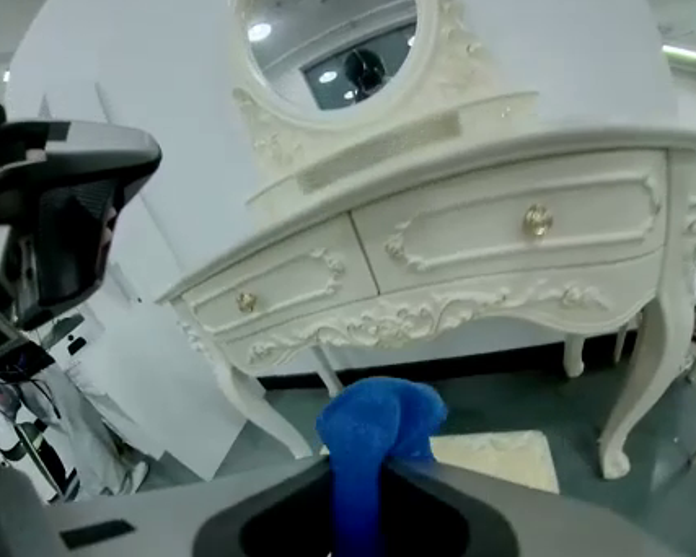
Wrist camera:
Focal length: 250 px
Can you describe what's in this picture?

A gripper clutches a fuzzy blue item before a carved, cream-coloured dressing table with two drawers and a mirror, which stands on a dark greenish floor.

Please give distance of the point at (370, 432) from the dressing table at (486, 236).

approx. 25.3 cm

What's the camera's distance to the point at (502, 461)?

approx. 21.0 cm

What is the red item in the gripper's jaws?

It's blue, not red; a soft, fuzzy-looking item.

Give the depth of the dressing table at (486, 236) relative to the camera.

approx. 25.8 cm

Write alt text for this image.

A gripper holds a soft blue item in front of an ornate cream dressing table with a mirror.

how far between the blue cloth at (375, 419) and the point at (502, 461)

approx. 26.6 cm

